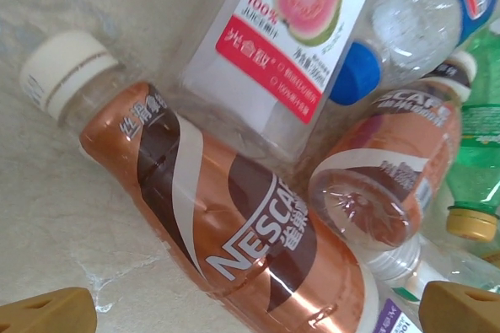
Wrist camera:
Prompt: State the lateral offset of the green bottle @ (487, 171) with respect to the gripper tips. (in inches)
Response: 6 in to the right.

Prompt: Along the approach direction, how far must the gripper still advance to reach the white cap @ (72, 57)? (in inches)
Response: About 2 in.

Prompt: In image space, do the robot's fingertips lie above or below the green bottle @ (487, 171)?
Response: Below.

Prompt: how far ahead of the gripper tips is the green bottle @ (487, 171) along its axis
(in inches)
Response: About 5 in.

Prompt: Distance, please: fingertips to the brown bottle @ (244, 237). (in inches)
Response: About 1 in.

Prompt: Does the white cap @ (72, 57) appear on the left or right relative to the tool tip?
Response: Left.

